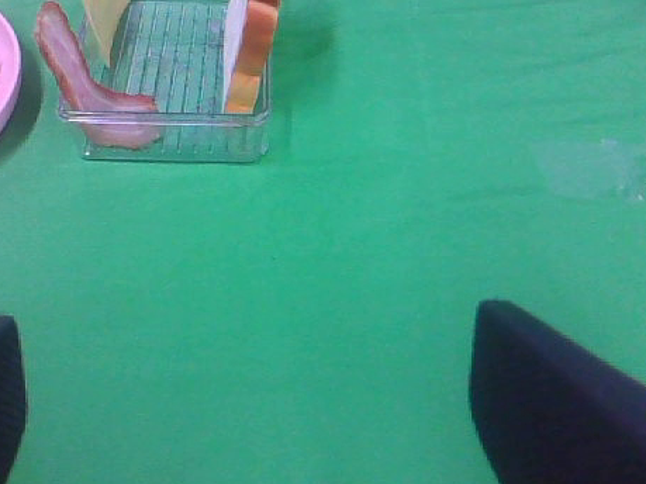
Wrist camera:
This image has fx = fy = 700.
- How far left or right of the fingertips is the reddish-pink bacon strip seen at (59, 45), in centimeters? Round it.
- 10 centimetres to the left
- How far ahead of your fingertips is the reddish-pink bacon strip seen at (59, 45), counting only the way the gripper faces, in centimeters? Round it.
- 33 centimetres
